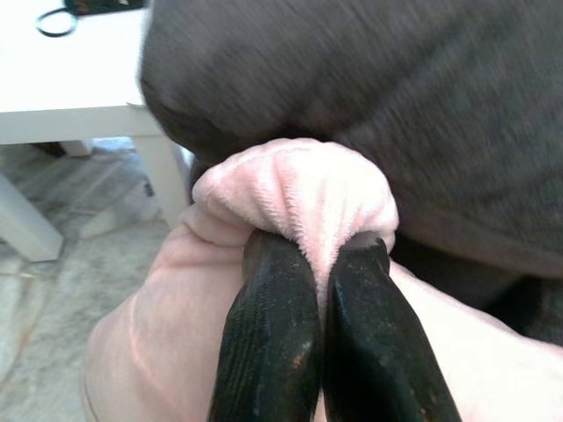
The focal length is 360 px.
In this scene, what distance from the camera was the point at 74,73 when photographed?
1.384 ft

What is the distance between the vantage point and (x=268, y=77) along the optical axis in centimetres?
8.4

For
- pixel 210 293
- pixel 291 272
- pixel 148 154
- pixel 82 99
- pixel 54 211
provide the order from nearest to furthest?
pixel 291 272, pixel 210 293, pixel 82 99, pixel 148 154, pixel 54 211

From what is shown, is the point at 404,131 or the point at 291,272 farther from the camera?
the point at 404,131

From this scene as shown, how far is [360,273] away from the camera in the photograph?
6.7 centimetres

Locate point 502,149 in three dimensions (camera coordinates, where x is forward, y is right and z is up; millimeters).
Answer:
(91, 56, 15)

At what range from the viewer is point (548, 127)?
88 millimetres

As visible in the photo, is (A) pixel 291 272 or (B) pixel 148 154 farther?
(B) pixel 148 154

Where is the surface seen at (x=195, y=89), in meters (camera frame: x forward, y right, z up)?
(0.089, -0.022, 0.030)

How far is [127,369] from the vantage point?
0.381 ft

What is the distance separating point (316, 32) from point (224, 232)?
55 mm

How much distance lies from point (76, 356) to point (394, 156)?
65.5 centimetres

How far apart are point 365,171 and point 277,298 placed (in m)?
0.045

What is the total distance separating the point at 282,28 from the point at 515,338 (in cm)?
13.2

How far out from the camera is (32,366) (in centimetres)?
56.1

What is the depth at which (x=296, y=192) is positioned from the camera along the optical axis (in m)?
0.077

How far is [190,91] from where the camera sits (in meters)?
0.089

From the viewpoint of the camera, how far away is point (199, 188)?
0.095 m

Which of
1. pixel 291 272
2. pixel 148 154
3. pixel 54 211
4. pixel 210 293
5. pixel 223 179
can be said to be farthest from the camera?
pixel 54 211

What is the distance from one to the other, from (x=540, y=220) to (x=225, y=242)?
92 mm

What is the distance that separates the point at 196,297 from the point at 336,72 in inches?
3.13

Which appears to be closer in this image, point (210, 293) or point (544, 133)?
point (544, 133)

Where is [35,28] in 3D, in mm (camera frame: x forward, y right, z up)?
(482, -339, 246)
